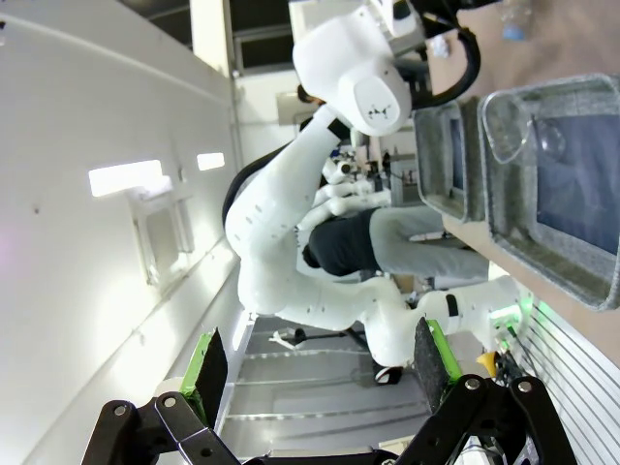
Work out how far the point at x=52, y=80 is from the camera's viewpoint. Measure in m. about 1.64 m
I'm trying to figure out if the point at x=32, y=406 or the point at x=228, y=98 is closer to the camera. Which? the point at x=32, y=406
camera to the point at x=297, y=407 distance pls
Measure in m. about 3.77 m
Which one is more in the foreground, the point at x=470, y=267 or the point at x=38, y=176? the point at x=38, y=176
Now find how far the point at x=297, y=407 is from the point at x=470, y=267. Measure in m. about 2.67 m
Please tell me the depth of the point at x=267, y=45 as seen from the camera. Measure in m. about 6.01 m
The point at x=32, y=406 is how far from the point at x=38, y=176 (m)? about 1.25 m
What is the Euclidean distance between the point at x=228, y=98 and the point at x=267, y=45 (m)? about 1.33 m
